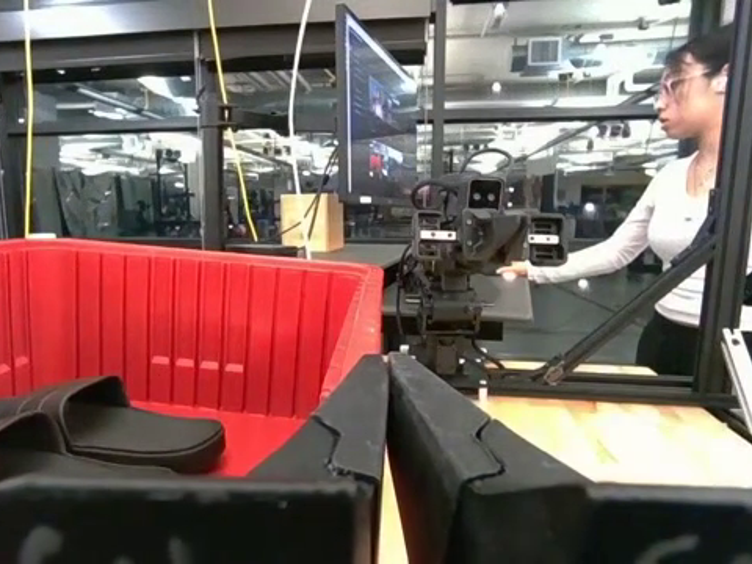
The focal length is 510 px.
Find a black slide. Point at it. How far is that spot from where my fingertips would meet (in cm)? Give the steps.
Where the fingertips would meet: pixel (385, 376), depth ≈ 11.0 cm
Black slide: pixel (116, 433), depth ≈ 51.3 cm
Forward = object depth − fingertip depth = 51.3 − 11.0 = 40.3 cm
Right of the fingertips ≈ -23.5 cm
Down from the fingertips ≈ 12.9 cm
Total distance = √(forward² + right² + down²) = √(40.3² + (-23.5)² + 12.9²) = 48.4 cm
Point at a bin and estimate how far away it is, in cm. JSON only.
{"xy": [234, 334], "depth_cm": 63.6}
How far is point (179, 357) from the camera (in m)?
0.648
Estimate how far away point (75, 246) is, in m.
0.644
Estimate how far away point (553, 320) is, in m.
3.715
